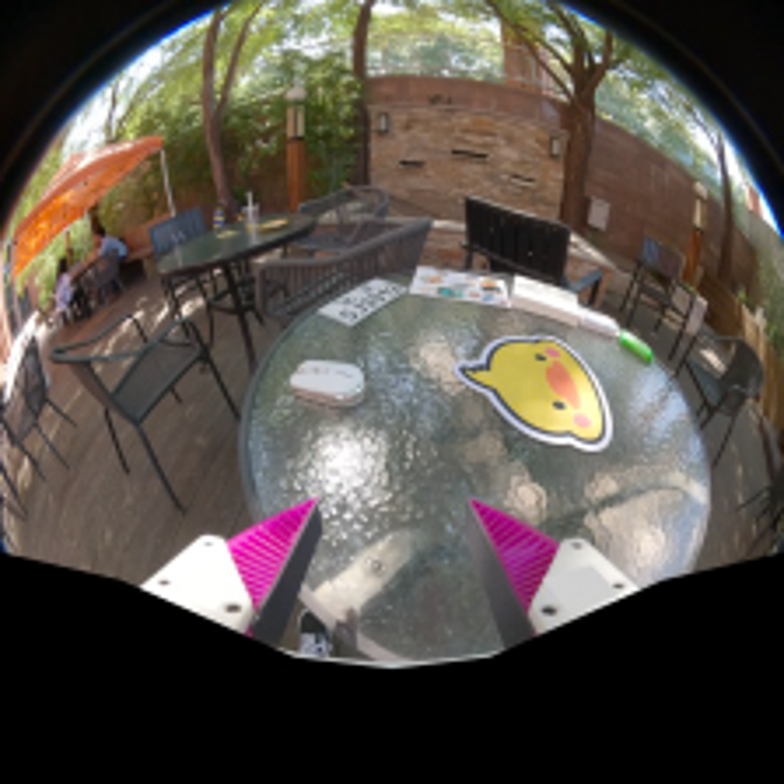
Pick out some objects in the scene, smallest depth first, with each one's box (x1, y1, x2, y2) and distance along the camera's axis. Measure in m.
- round patio table: [242, 294, 710, 662]; 0.300 m
- white case: [290, 360, 364, 406]; 0.376 m
- yellow duck mat: [455, 336, 612, 452]; 0.402 m
- green marker: [620, 329, 654, 364]; 0.494 m
- white box: [511, 276, 581, 326]; 0.549 m
- colorful sticker sheet: [410, 266, 511, 308]; 0.626 m
- black metal chair: [52, 315, 238, 511]; 0.961 m
- black metal chair: [256, 217, 430, 329]; 0.967 m
- round patio table: [158, 214, 315, 371]; 0.971 m
- black metal chair: [462, 196, 602, 304]; 0.996 m
- black metal chair: [147, 206, 217, 346]; 1.650 m
- black metal chair: [290, 186, 388, 256]; 2.003 m

